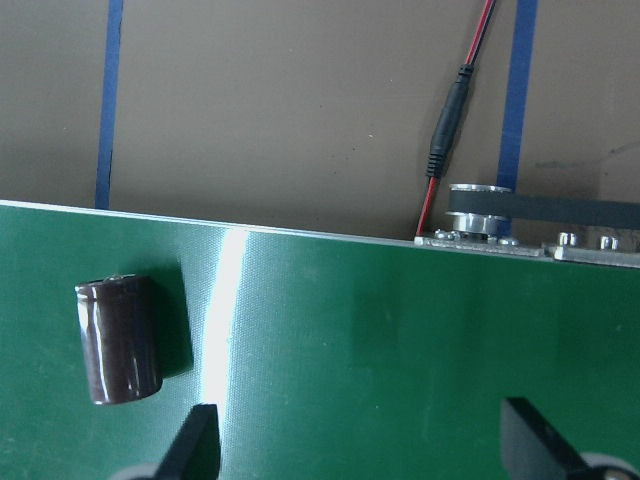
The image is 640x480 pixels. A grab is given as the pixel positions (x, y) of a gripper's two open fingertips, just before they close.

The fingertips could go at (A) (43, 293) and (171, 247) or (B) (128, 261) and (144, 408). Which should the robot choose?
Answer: B

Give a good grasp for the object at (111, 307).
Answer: [[119, 261], [136, 409]]

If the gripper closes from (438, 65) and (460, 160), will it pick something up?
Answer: No

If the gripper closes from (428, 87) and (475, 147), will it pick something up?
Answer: No

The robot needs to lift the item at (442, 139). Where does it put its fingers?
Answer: [[419, 125], [471, 143]]

